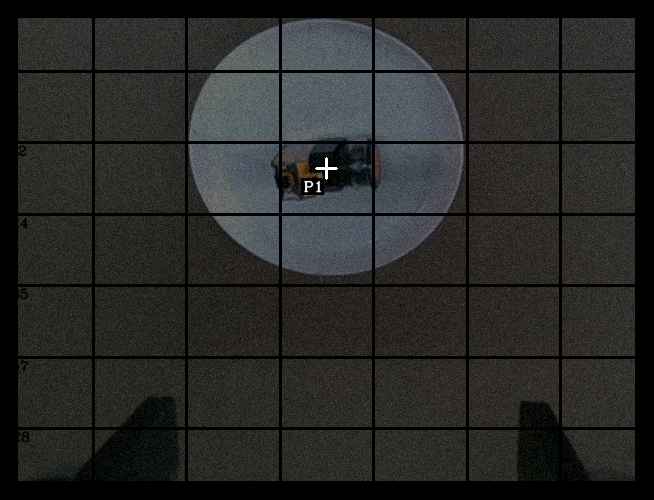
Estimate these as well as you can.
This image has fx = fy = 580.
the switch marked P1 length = 0.070 m
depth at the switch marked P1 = 0.375 m
